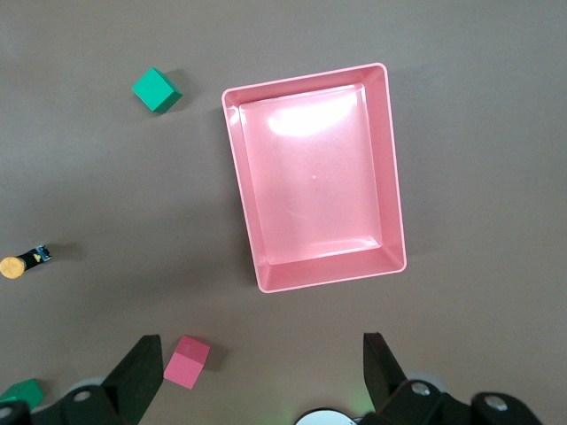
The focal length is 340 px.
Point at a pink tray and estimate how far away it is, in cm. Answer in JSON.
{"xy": [312, 136], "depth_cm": 59.8}
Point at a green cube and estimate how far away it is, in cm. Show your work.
Position in the image: (154, 88)
Endpoints: (145, 103), (169, 79)
Span in the image = sqrt((169 - 145)^2 + (103 - 79)^2) = 34 px
True span: about 5.3 cm
Distance = focal length * true span / span in the image = 340 * 5.3 / 34 = 53.0 cm
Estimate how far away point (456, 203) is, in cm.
62.1
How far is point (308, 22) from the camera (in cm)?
56.1
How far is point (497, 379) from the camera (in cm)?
69.7
